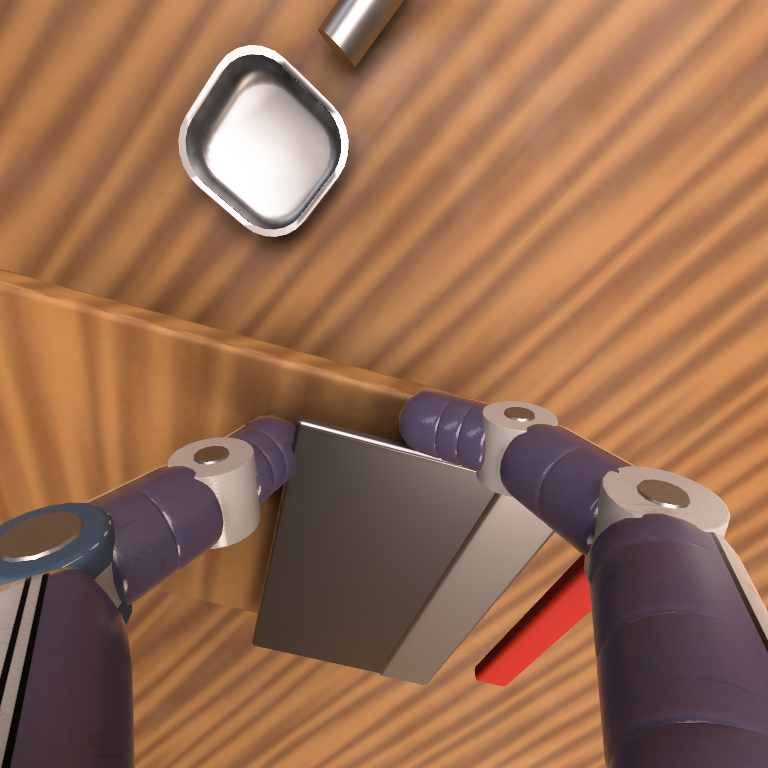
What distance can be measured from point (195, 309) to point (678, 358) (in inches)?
8.22

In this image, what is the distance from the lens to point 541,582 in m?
0.242

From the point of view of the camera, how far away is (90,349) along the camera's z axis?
0.405 feet

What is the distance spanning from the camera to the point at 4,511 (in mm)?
174

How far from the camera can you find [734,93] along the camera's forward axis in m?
0.164

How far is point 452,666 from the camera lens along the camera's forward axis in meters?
0.264

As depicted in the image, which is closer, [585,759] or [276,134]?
[276,134]

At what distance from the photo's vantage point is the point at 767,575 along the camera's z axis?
236mm

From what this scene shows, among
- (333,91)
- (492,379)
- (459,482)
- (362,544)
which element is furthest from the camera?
(492,379)

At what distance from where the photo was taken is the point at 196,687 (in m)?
0.277

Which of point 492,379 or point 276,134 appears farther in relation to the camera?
point 492,379

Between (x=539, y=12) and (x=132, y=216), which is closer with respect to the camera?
(x=539, y=12)

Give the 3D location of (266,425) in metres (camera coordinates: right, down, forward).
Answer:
(-0.030, 0.011, 0.118)

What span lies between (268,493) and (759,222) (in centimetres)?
20.7

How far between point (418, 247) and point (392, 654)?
0.530 feet

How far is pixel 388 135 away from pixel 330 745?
346mm

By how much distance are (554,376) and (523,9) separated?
136 mm

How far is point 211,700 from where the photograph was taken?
28.0 cm

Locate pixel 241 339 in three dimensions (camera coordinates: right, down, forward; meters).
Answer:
(-0.038, -0.012, 0.123)

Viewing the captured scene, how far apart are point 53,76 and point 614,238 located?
220 mm

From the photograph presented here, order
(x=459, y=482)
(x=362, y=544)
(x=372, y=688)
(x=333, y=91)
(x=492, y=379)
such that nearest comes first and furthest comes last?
1. (x=459, y=482)
2. (x=362, y=544)
3. (x=333, y=91)
4. (x=492, y=379)
5. (x=372, y=688)

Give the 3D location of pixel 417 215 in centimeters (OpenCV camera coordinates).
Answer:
(1.3, -6.6, 18.1)

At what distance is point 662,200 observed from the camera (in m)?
0.177
